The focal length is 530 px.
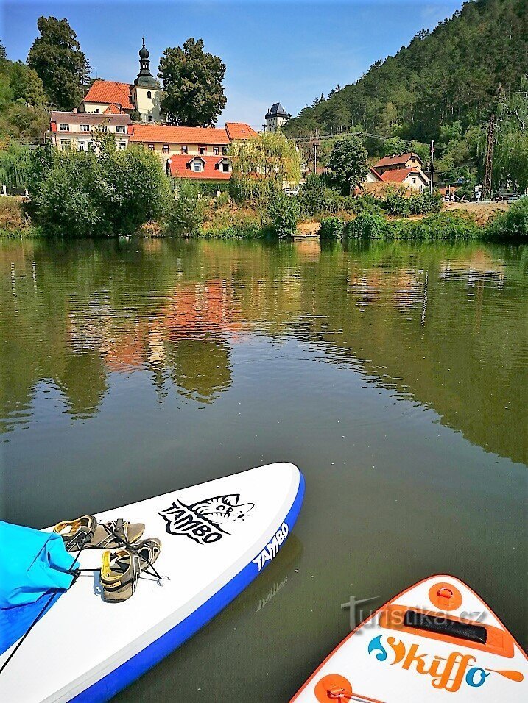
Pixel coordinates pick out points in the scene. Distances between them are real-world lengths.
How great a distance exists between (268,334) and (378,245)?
35.7 metres

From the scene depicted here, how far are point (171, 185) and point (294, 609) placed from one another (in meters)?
59.7

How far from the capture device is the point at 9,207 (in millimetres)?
61469

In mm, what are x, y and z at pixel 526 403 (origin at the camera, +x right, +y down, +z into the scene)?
(5518, 1093, 11258)

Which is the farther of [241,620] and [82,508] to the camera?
[82,508]

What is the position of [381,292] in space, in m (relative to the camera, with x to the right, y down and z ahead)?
(5.29, -2.68, 24.16)

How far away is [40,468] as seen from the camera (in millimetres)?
8875

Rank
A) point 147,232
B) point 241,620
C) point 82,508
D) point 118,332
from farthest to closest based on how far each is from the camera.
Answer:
point 147,232
point 118,332
point 82,508
point 241,620

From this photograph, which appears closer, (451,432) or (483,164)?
(451,432)

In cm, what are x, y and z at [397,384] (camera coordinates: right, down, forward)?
(309, 76, 1239)

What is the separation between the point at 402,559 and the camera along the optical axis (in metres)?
6.64

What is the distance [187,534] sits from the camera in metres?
5.98

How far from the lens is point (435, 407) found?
11.1m

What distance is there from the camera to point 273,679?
516cm

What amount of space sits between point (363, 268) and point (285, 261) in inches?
255

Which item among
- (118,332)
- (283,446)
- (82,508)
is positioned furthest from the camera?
(118,332)

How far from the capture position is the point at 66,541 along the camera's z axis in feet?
18.7

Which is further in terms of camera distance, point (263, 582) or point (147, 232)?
point (147, 232)

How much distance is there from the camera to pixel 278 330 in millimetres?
17562

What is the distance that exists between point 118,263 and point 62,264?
137 inches

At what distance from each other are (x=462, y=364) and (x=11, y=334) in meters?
13.5

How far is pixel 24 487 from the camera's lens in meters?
8.34

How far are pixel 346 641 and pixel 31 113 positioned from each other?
89.1 metres
